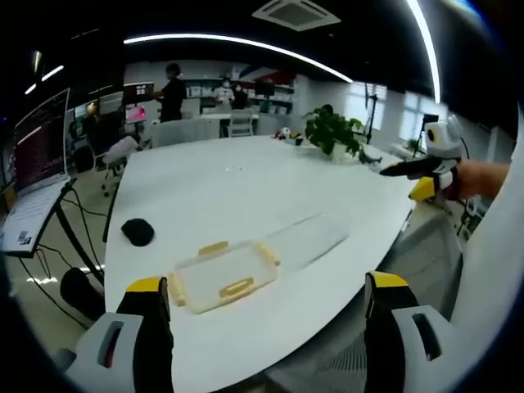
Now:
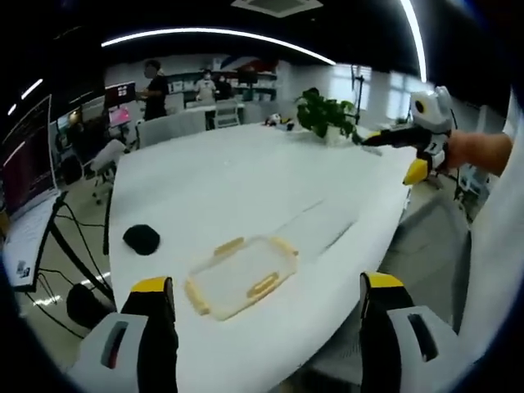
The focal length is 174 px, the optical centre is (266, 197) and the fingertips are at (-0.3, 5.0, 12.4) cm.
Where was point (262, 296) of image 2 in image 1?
[236, 298]
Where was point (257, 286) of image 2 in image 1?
[229, 287]
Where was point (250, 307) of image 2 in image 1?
[223, 306]
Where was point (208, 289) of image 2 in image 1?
[189, 284]
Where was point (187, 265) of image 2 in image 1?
[175, 260]
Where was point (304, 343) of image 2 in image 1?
[274, 347]
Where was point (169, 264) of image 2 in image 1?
[158, 257]
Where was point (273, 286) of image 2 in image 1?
[248, 290]
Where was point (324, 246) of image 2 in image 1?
[309, 259]
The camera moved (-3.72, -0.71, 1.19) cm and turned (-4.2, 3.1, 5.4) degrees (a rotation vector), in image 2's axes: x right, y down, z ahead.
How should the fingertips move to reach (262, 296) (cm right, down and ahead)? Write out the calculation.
In image 1: (236, 298)
Lens distortion: noticeable, but triangulation still works here
Without the rotation = (236, 298) rotated by (4.2, -3.1, -5.4) degrees = (236, 285)
Parallax in x = 236 - 262 = -26 px
Pixels from centre = 236 - 266 = -30 px
Depth = (focal length · move right - pixels from centre · move ahead) / parallax = (174 · (-3.72) - (-30) · 1.19) / (-26) = (-647.28 - (-35.7)) / (-26) = -611.58 / (-26) = 23.5 cm
Right of the camera ≈ -0.6 cm
Down from the camera ≈ 15.2 cm
Offset = (right, down, depth) - fingertips = (-0.6, 15.2, 23.5) - (-0.3, 5.0, 12.4) = (-0.3, 10.2, 11.1) cm
Would closing now pinch that exact spot? no
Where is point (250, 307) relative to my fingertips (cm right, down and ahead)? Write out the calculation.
In image 1: (223, 306)
Lens distortion: too large to triangulate
Depth ≈ 22.6 cm
Right of the camera ≈ -2.5 cm
Down from the camera ≈ 16.8 cm
Offset = (right, down, depth) - fingertips = (-2.5, 16.8, 22.6) - (-0.3, 5.0, 12.4) = (-2.2, 11.8, 10.2) cm
Would closing now pinch that exact spot? no
